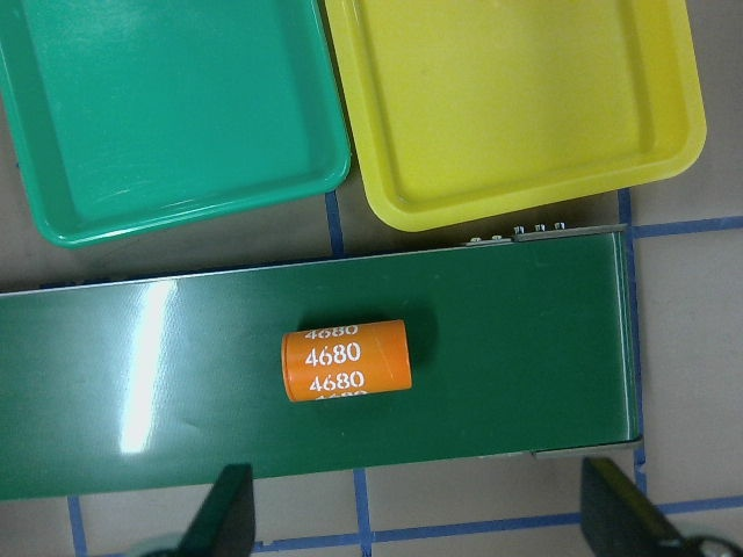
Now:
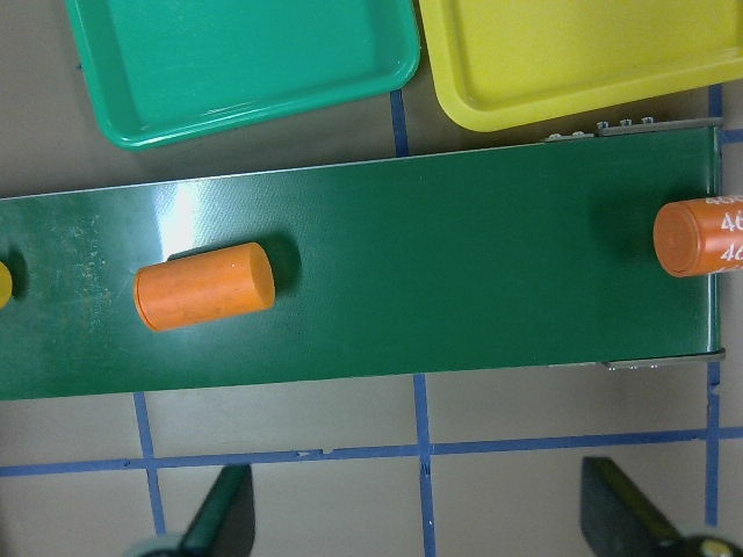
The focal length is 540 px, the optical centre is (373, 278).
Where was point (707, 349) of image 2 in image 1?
[627, 438]
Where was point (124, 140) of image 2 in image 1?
[60, 239]
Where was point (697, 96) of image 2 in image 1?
[607, 198]
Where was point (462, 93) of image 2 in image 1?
[391, 195]
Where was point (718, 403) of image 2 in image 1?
[645, 481]
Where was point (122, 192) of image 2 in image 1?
[56, 296]
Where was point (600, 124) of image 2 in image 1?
[517, 229]
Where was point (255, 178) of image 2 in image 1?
[191, 281]
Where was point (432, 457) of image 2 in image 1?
[373, 545]
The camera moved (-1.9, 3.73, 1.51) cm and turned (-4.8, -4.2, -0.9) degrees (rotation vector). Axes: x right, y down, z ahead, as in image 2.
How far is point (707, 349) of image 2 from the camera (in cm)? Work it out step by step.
Match in image 1: (627, 438)
Lens distortion: small
Corrected for the turn = (627, 438) rotated by (4.8, 4.2, 0.9) degrees = (669, 399)
Parallax in y = 399 − 349 = 50 px
Pixels from centre = 399 − 278 = 121 px
Depth = (focal length × move down − pixels from centre × move ahead) / parallax = (540 × 3.73 − 121 × 1.51) / 50 = (2014.2 − 182.71) / 50 = 1831.49 / 50 = 36.6 cm
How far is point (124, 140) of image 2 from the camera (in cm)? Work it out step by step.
Match in image 1: (60, 239)
Lens distortion: small
Corrected for the turn = (60, 239) rotated by (4.8, 4.2, 0.9) degrees = (109, 191)
Parallax in y = 191 − 140 = 51 px
Pixels from centre = 191 − 278 = -87 px
Depth = (focal length × move down − pixels from centre × move ahead) / parallax = (540 × 3.73 − (-87) × 1.51) / 51 = (2014.2 − (-131.37)) / 51 = 2145.57 / 51 = 42.1 cm
